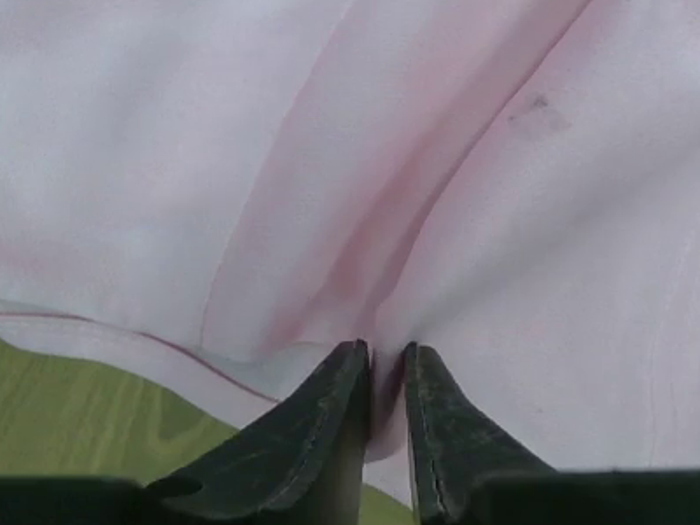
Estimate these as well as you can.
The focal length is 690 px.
distance camera the light pink t-shirt at (287,81)
(a) 326 mm
(b) 84 mm
(c) 165 mm
c
distance from camera to point (405,91)?
(a) 158 mm
(b) 512 mm
(c) 920 mm
(d) 285 mm
a
How far back from the lens is point (90,95)?
(a) 325 mm
(b) 171 mm
b
Give me the depth of point (336,321).
(a) 377 mm
(b) 179 mm
b
Point (699,198) vs point (156,450): is the first one nearer the camera?
(a) Yes
(b) No
a
Roughly how far is the light pink t-shirt at (287,81) from point (235,69) in the actual scene?
(a) 25 mm
(b) 13 mm
b
What's the spatial distance between point (90,95) and point (616,9)?
(a) 190 mm
(b) 124 mm
b
